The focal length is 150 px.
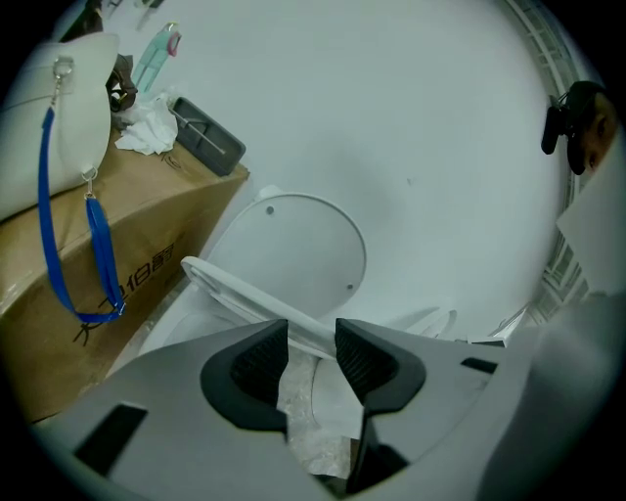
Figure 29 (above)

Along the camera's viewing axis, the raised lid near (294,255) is 34.7 centimetres out.
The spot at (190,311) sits 31.8 centimetres from the camera.
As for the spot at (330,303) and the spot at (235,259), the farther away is the spot at (330,303).
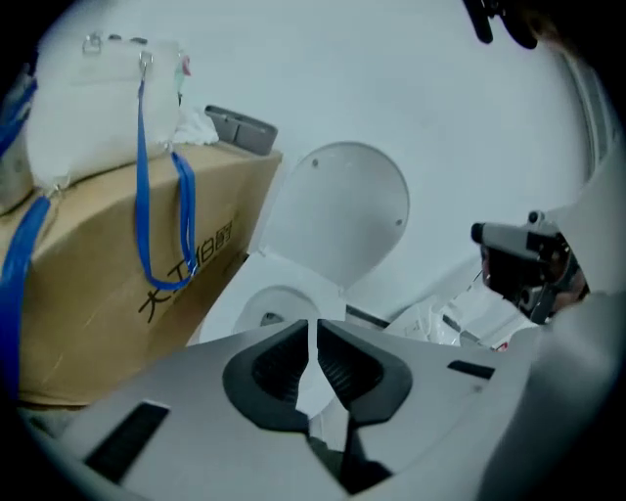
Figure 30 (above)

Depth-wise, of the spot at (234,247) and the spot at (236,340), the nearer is the spot at (236,340).
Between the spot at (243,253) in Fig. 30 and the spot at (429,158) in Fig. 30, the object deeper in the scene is the spot at (243,253) in Fig. 30.
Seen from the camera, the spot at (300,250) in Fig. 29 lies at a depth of 34.0 centimetres.
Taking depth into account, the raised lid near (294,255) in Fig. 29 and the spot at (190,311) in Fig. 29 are 33.1 centimetres apart.
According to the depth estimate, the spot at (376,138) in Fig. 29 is 38.7 centimetres from the camera.
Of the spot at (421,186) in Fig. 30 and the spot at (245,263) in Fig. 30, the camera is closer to the spot at (245,263) in Fig. 30.
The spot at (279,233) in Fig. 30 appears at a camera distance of 44.2 centimetres.
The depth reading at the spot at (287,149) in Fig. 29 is 42.7 centimetres.
